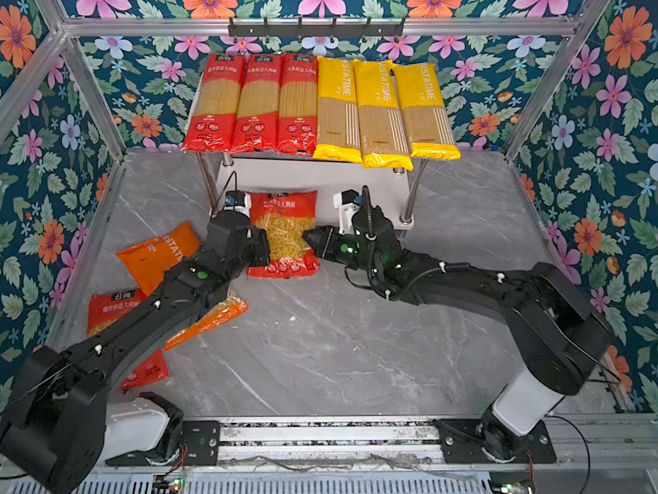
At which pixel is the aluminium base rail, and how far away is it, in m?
(279, 440), 0.772 m
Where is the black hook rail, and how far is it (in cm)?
(266, 31), 93.5 cm
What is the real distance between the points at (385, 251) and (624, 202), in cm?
56.0
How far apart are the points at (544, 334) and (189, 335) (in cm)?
66.2
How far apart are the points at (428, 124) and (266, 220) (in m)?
0.374
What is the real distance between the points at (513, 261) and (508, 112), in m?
0.433
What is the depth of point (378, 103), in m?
0.798
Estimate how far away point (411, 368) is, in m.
0.845
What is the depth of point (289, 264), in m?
0.838
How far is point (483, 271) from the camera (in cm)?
56.5
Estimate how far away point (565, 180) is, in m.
1.031
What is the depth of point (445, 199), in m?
1.118
